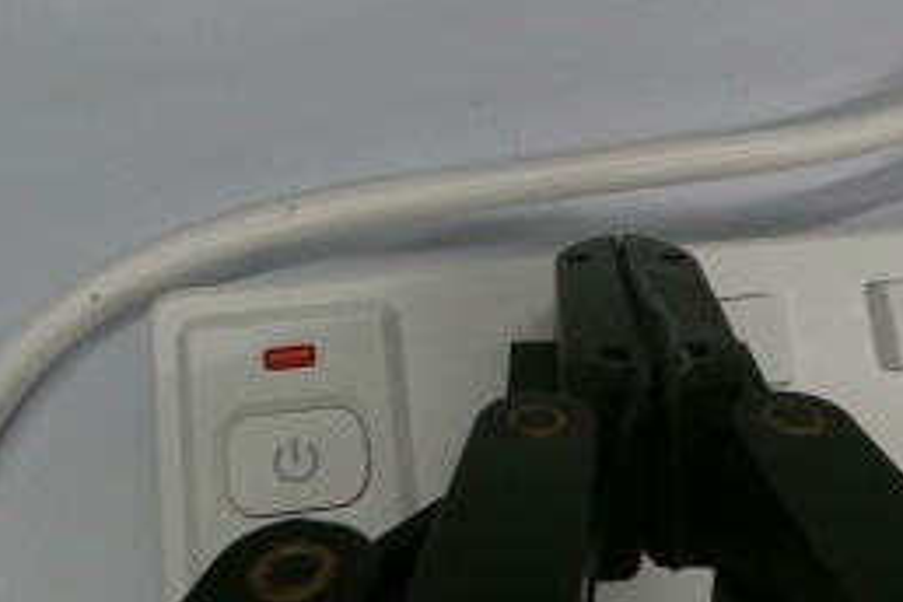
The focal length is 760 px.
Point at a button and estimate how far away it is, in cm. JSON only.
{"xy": [295, 449], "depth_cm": 9.9}
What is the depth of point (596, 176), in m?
0.12
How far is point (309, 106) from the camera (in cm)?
13.5
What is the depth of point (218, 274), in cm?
12.5
